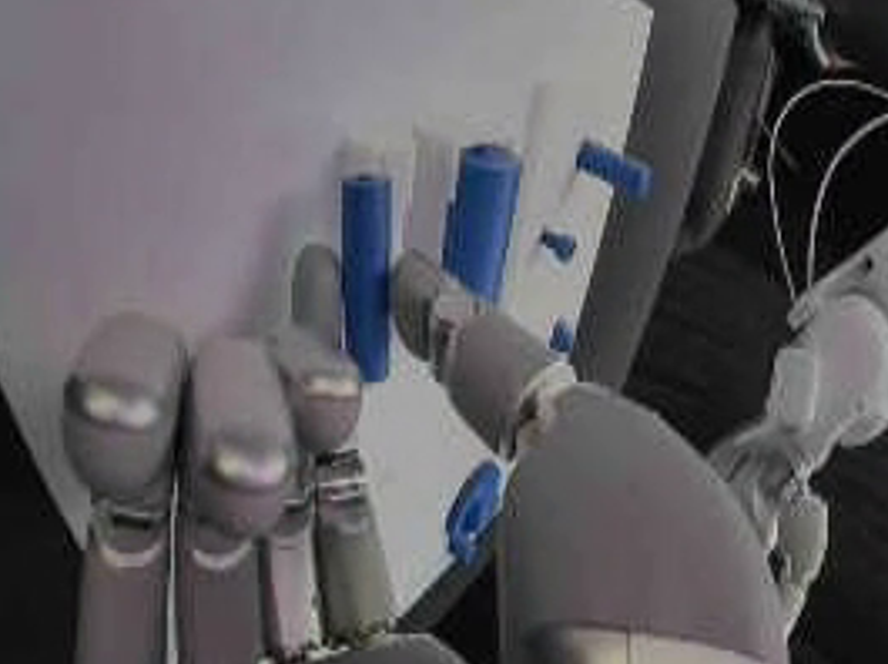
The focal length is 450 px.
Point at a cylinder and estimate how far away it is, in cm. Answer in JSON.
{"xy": [480, 219], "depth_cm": 15.8}
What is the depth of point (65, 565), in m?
0.124
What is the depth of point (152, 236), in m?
0.105
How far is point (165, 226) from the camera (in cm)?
10.7
